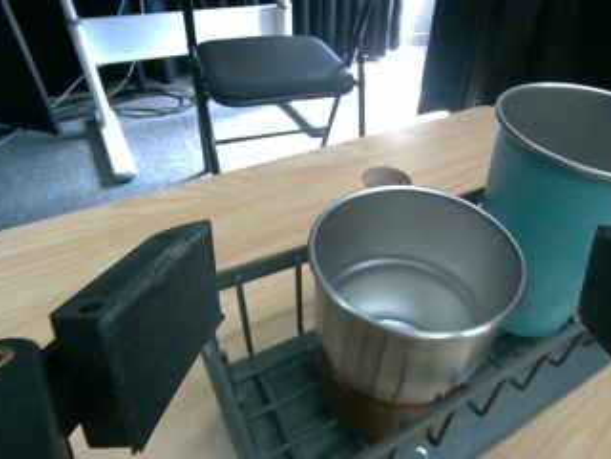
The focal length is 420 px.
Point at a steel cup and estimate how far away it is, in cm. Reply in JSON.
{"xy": [415, 295], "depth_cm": 19.1}
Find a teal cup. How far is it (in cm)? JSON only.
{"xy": [575, 192], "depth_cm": 15.9}
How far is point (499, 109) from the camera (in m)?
0.179
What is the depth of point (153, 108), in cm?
176.0
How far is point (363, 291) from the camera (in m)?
0.190
